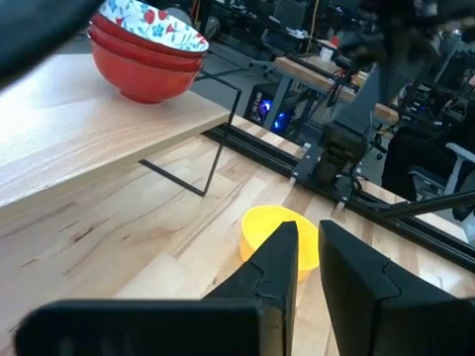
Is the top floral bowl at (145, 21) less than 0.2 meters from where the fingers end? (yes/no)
No.

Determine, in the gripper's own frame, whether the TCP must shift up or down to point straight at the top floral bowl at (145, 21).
Up.

